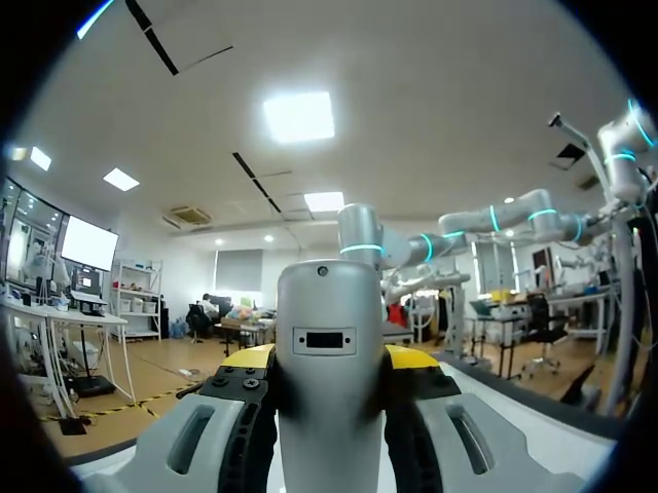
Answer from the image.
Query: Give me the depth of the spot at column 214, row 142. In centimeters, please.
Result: The depth is 191.7 cm.
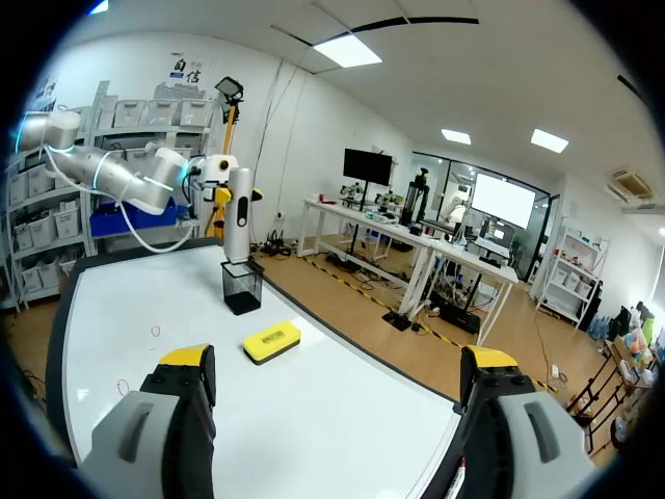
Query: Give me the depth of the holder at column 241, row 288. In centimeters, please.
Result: The depth is 42.0 cm.
